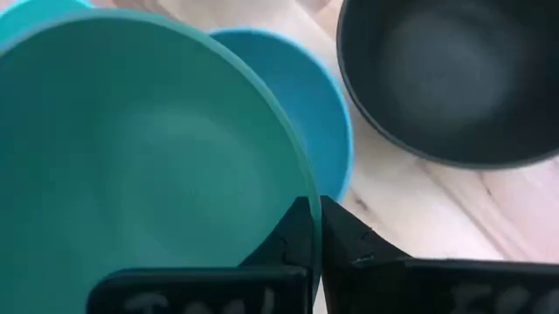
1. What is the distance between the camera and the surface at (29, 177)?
Approximately 12.1 centimeters.
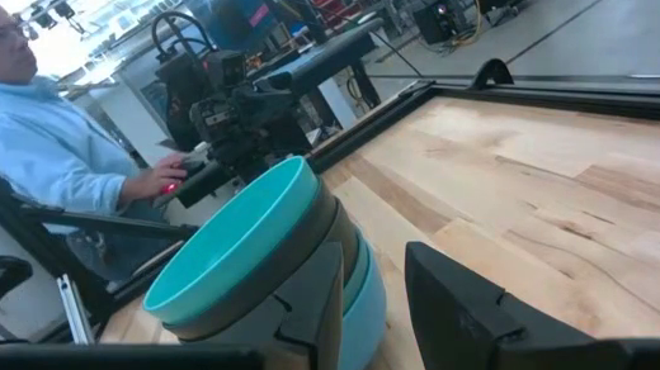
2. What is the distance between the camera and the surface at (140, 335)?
Approximately 60.1 centimeters.
